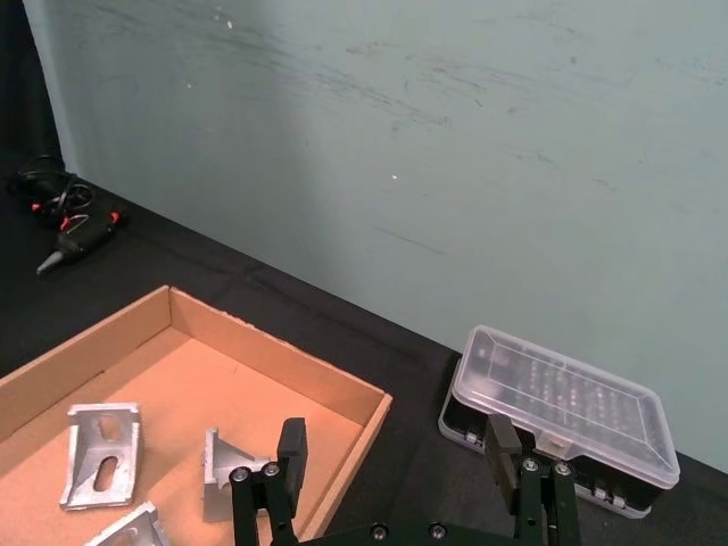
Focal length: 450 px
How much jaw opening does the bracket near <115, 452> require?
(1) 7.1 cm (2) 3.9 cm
2
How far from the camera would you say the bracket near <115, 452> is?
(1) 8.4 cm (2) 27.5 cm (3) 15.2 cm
2
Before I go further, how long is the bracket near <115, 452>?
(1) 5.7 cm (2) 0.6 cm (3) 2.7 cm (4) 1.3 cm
1
